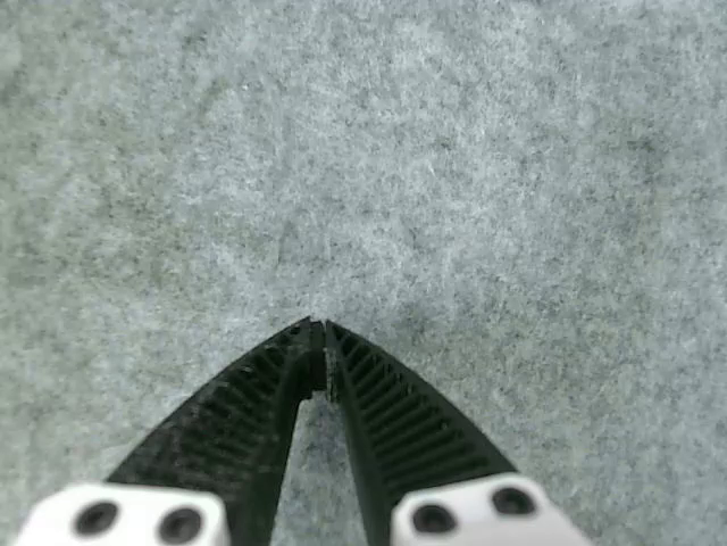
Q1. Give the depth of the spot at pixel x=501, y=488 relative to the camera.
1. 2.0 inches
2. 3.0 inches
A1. 2

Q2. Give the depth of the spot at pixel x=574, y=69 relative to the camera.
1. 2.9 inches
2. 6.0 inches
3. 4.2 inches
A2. 2

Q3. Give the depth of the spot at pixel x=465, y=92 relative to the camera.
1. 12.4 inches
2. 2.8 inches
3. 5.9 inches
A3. 3

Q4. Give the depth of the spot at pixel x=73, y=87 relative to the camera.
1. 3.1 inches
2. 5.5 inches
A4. 2

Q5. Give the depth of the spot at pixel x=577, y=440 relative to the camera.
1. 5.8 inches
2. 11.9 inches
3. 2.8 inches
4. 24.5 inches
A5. 1

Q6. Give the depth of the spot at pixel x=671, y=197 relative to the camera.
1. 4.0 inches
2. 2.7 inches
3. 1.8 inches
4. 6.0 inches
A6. 4

